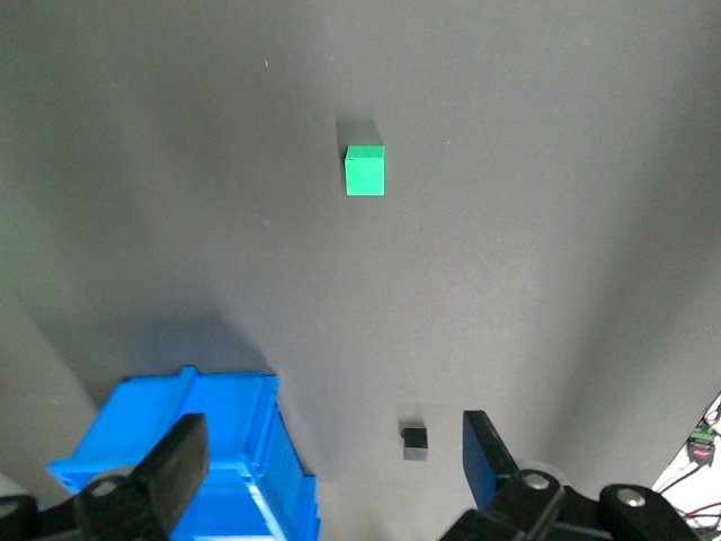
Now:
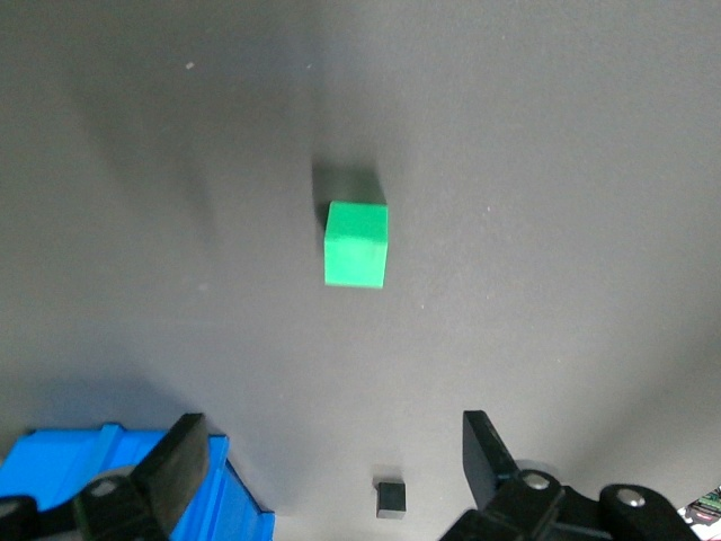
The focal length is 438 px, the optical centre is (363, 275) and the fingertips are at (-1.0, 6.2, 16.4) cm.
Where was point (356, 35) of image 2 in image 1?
[347, 28]
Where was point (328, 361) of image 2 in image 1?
[353, 284]
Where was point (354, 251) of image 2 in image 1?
[363, 167]
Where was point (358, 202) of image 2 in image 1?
[365, 144]
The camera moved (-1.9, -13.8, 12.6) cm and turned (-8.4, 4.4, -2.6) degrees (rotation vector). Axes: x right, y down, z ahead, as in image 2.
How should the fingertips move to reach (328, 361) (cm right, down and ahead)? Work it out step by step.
Match in image 1: (353, 284)
Lens distortion: small
With the camera's turn undone = (353, 284) rotated by (8.4, -4.4, 2.6) degrees = (320, 218)
Parallax in y = 218 − 361 = -143 px
Pixels from centre = 218 − 275 = -57 px
Depth = (focal length × move down − pixels from centre × move ahead) ÷ parallax = (438 × (-13.8) − (-57) × 12.6) ÷ (-143) = (-6044.4 − (-718.2)) ÷ (-143) = -5326.2 ÷ (-143) = 37.2 cm
Right of the camera = (x − centre x) × depth ÷ focal length = (328 − 363) × 37.2 ÷ 438 = -3.0 cm
Down from the camera = (y − centre y) × depth ÷ focal length = (361 − 275) × 37.2 ÷ 438 = 7.3 cm
From the fingertips = (right, down, depth) − fingertips = (-3.0, 7.3, 37.2) − (-1.0, 6.2, 16.4) = (-2.0, 1.1, 20.8) cm
Would closing now pinch that exact spot? no
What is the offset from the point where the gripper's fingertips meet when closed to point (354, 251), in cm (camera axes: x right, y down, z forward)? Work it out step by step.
Match in image 1: (363, 167)
Lens distortion: small
With the camera's turn undone = (363, 167) rotated by (8.4, -4.4, 2.6) degrees = (335, 95)
Parallax in y = 95 − 251 = -156 px
Pixels from centre = 95 − 275 = -180 px
Depth = (focal length × move down − pixels from centre × move ahead) ÷ parallax = (438 × (-13.8) − (-180) × 12.6) ÷ (-156) = (-6044.4 − (-2268)) ÷ (-156) = -3776.4 ÷ (-156) = 24.2 cm
Right of the camera = (x − centre x) × depth ÷ focal length = (354 − 363) × 24.2 ÷ 438 = -0.5 cm
Down from the camera = (y − centre y) × depth ÷ focal length = (251 − 275) × 24.2 ÷ 438 = -1.3 cm
From the fingertips = (right, down, depth) − fingertips = (-0.5, -1.3, 24.2) − (-1.0, 6.2, 16.4) = (0.5, -7.5, 7.8) cm
Would closing now pinch that exact spot? no
